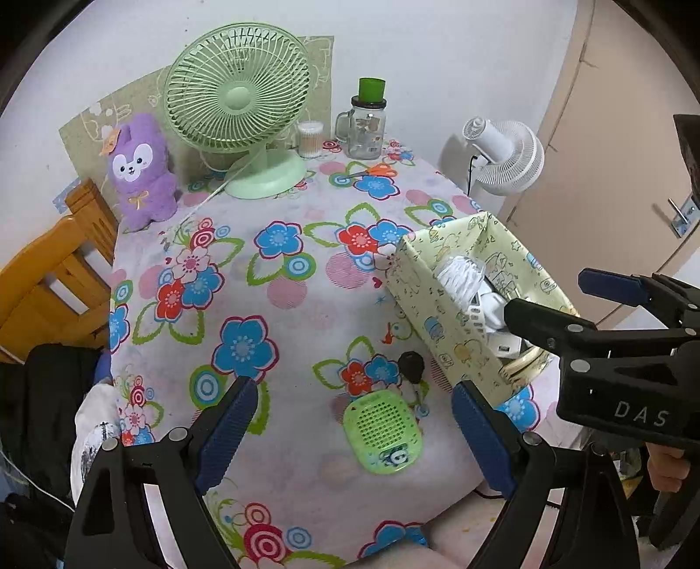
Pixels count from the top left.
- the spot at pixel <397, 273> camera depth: 311 mm
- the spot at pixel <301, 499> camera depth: 223 mm
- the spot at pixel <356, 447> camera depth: 253 mm
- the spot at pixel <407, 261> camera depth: 280 mm
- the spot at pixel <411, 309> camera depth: 312 mm
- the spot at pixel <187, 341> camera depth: 303 mm
